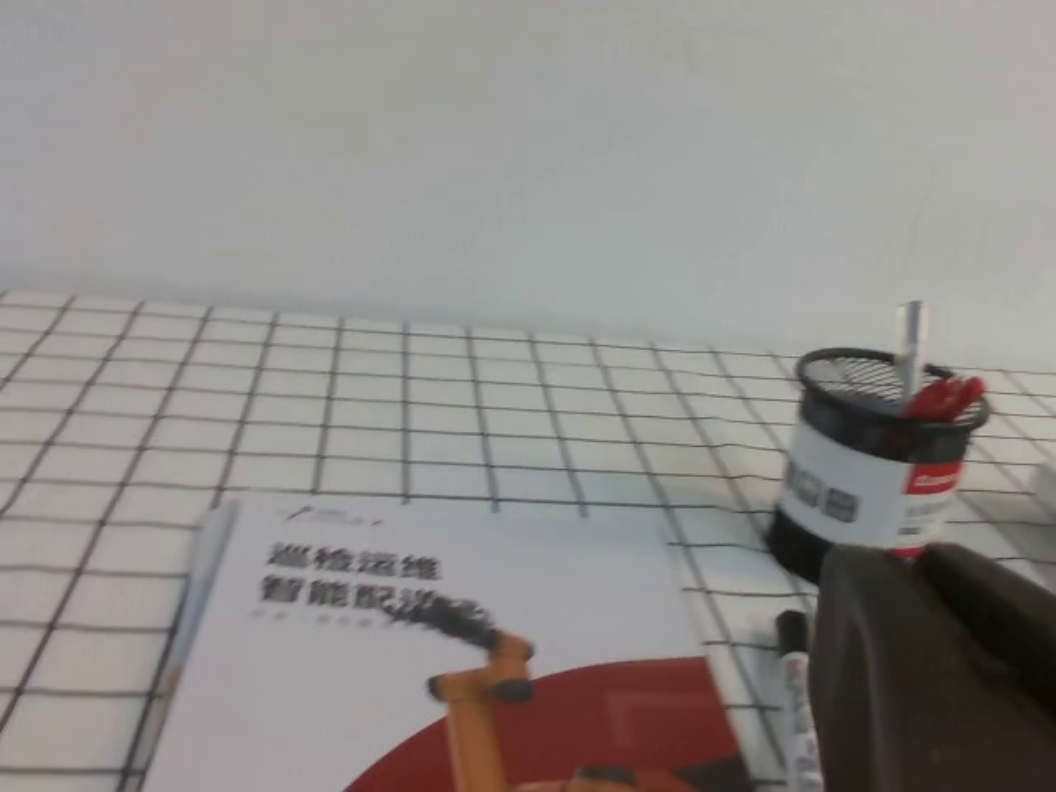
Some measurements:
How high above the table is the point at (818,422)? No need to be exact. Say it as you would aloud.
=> Eight centimetres
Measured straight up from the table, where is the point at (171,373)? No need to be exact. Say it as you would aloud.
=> Zero centimetres
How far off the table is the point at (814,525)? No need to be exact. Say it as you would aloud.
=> Three centimetres
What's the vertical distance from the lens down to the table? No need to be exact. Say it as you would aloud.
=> Twenty-seven centimetres
